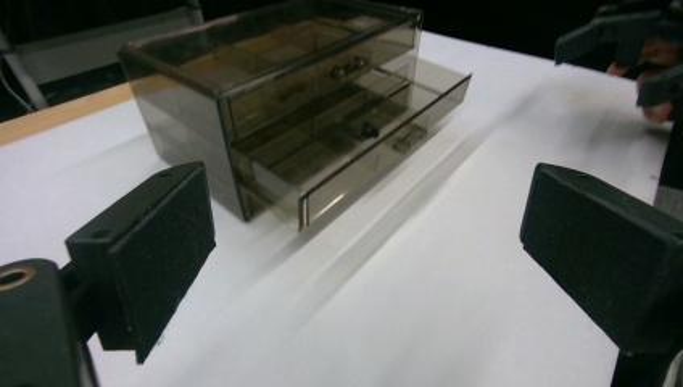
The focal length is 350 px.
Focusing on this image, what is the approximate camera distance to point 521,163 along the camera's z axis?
0.33 metres

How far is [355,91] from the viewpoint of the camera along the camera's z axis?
1.006 ft

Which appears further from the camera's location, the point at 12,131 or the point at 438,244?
the point at 12,131

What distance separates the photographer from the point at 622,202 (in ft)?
0.23

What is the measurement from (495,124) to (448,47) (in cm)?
23.3

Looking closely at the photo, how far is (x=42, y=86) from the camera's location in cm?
152.3

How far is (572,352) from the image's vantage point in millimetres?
198

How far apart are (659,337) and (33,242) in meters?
0.35

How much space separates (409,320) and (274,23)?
0.30 metres

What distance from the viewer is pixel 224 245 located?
259mm

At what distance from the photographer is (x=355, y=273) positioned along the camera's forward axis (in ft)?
0.79

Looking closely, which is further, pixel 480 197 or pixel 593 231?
pixel 480 197

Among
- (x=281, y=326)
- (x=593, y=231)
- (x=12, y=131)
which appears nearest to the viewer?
(x=593, y=231)

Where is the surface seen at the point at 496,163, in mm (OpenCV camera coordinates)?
(148, -29, 332)

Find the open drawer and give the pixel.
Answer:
(363, 149)

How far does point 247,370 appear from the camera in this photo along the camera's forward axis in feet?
0.63

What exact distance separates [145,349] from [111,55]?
205.0 cm

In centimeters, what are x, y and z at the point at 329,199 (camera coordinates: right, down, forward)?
(-0.8, 0.3, 23.2)
